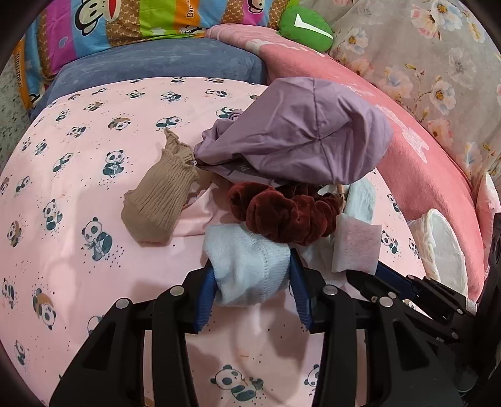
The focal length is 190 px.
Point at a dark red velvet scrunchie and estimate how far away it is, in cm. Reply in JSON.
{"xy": [281, 215], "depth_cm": 10.3}
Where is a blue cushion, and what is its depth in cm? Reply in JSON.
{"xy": [156, 65], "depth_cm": 34.3}
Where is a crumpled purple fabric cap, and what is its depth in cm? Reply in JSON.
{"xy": [297, 137], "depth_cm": 9.8}
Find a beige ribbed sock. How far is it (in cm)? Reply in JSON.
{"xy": [159, 200], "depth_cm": 12.3}
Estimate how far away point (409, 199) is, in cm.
36.5
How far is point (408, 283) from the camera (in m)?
0.108
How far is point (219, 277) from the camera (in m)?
0.096
